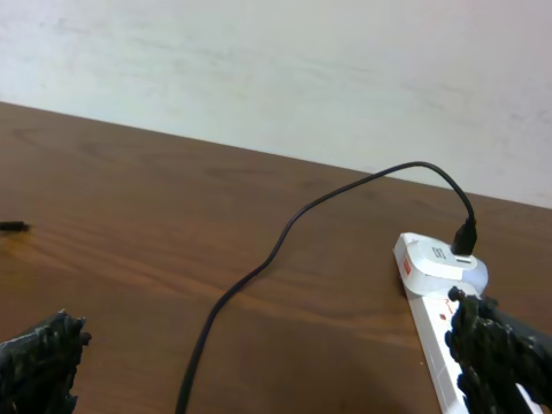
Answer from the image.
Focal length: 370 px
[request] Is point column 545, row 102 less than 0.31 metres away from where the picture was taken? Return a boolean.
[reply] False
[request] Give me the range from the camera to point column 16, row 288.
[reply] 0.298 metres.
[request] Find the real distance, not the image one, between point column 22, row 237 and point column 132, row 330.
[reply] 0.167 metres.
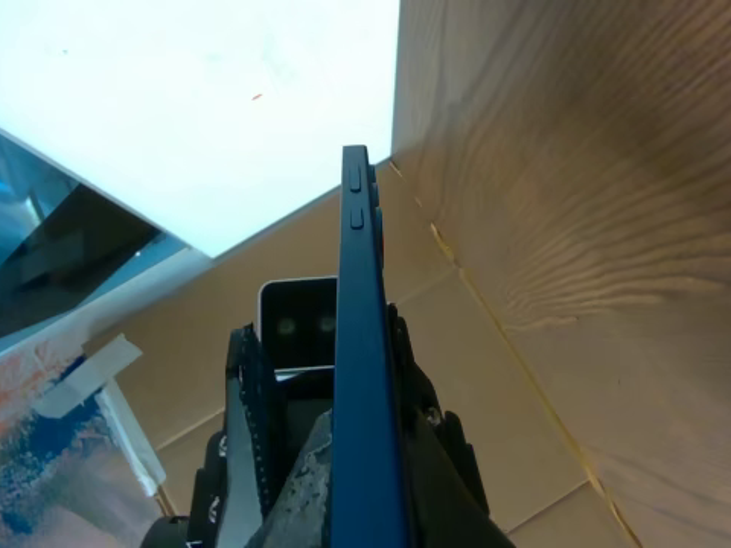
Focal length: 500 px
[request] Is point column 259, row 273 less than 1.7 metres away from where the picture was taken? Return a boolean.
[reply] True
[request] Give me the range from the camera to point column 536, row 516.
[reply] 0.750 metres.
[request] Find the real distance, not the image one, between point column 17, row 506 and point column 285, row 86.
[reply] 0.747 metres.
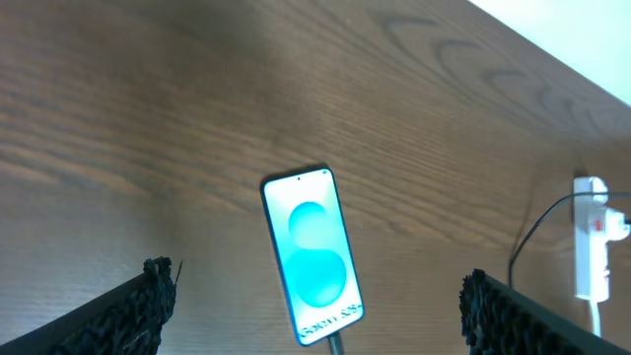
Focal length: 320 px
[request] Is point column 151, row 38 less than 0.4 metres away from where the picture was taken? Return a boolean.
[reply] True
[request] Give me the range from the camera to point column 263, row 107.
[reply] 0.301 metres.
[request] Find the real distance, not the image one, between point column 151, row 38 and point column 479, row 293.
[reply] 0.290 metres.
